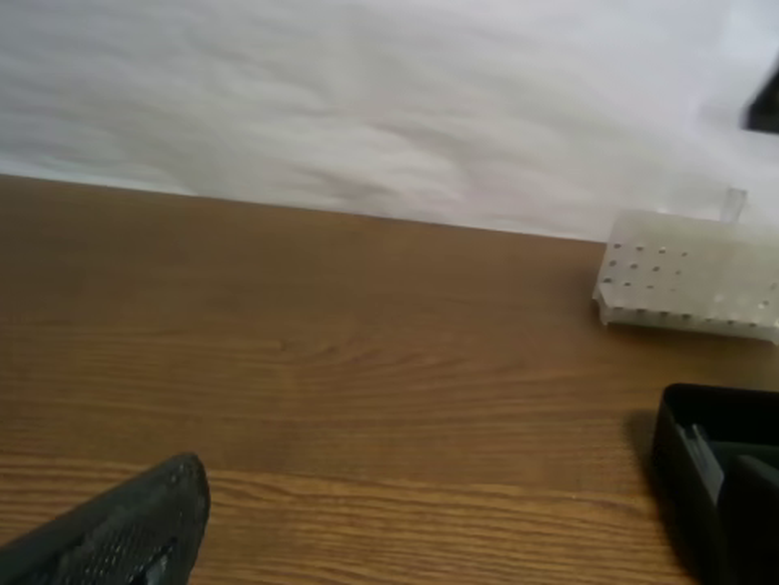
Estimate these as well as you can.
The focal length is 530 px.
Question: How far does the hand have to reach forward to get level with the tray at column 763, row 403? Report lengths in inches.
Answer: 8.5 inches

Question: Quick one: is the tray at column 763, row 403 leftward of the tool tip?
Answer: No

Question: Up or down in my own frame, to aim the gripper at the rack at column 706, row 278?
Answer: Down

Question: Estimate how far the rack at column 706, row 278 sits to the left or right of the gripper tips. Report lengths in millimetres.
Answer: Right by 208 millimetres

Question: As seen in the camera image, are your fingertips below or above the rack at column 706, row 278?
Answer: Below

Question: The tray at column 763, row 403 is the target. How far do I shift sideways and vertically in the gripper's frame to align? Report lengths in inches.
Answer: Right by 7.7 inches, then down by 5.7 inches

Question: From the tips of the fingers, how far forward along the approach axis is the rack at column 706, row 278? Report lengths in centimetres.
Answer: 35.6 centimetres

